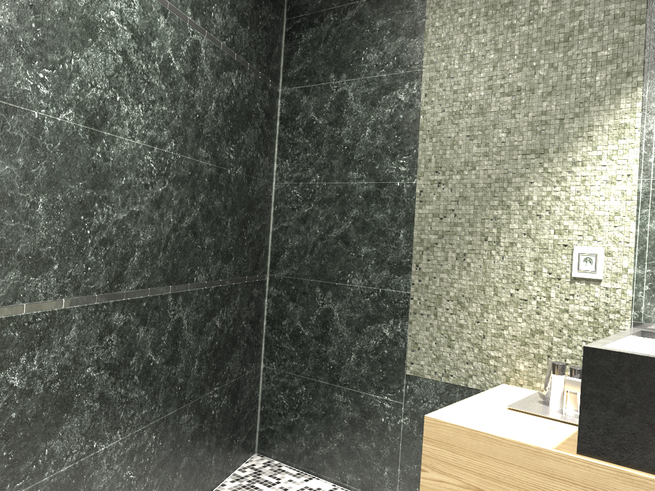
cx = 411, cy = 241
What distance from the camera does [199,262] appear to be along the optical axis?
2.55 m

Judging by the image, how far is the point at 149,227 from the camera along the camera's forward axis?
2.16 meters

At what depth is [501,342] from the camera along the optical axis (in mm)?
2481

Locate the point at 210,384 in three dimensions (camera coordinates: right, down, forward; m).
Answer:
(-0.98, 0.70, 2.73)

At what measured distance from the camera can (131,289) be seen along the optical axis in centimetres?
207

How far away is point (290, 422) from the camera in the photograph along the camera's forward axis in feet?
10.5

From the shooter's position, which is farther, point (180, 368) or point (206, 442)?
point (206, 442)

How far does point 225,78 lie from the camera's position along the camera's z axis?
2682mm

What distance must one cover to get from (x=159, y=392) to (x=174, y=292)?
41 cm

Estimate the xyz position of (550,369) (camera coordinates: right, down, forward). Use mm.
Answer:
(553, 509, 2223)

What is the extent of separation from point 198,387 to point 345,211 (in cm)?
114

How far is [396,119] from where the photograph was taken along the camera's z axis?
286 centimetres

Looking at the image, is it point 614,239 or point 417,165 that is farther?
point 417,165

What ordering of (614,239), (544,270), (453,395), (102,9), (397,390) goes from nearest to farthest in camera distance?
(102,9)
(614,239)
(544,270)
(453,395)
(397,390)

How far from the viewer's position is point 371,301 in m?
2.90

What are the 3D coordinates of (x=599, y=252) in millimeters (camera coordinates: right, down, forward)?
(754, 44, 2245)

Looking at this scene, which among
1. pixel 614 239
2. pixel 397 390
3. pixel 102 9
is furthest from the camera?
pixel 397 390

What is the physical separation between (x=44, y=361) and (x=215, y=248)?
3.54ft

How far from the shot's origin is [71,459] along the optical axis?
1.82 metres

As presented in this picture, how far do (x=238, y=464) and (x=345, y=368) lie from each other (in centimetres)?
84

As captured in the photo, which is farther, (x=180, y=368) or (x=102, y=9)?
(x=180, y=368)

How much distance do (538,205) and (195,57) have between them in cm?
161

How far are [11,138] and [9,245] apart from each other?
29cm
